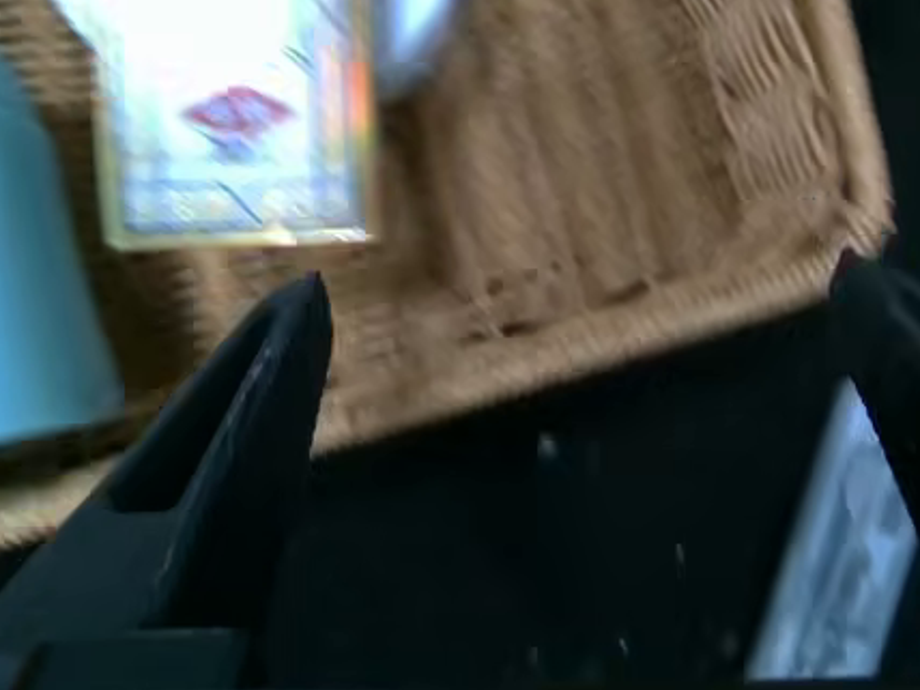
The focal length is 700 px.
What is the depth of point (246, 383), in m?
0.089
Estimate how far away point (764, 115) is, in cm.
19.6
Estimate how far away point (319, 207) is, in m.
0.159
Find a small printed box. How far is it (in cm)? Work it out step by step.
Position in the image: (233, 108)
Edges: (98, 88), (371, 81)
Span in the image = √((371 − 98)² + (88 − 81)²) = 273 px
Actual span ≈ 6.0 cm
Distance = focal length × actual span ÷ span in the image = 700 × 6.0 ÷ 273 = 15.4 cm
